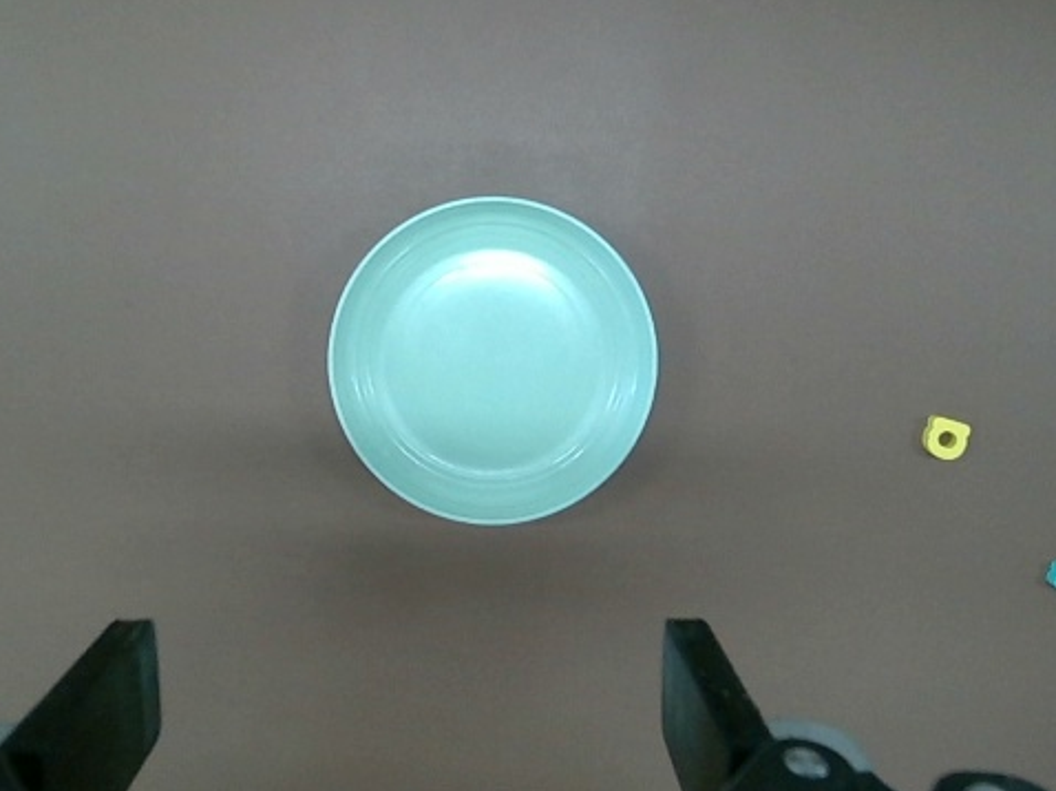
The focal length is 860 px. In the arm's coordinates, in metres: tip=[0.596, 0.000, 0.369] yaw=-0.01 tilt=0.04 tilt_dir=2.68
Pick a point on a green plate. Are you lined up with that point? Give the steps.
Green plate: at (491, 354)
Spot straight below the gripper: (472, 372)
Error right in the picture ≈ 0.012 m
Error up in the picture ≈ 0.010 m
Picture right, in the arm's axes = (cos(yaw), sin(yaw)) = (cos(-0.01), sin(-0.01)) = (1.000, -0.010)
Picture up, in the arm's axes = (-sin(yaw), cos(yaw)) = (0.010, 1.000)
Move = error right × picture right + error up × picture up = 0.012 × (1.000, -0.010) + 0.010 × (0.010, 1.000) = (0.012, 0.010) m
Goal = tip + move = (0.596, 0.000) + (0.012, 0.010) = (0.608, 0.010) m
Length of the move = √(0.012² + 0.010²) = 0.016 m
Lined up (within 0.02 m)? 0.016 < 0.02, so yes
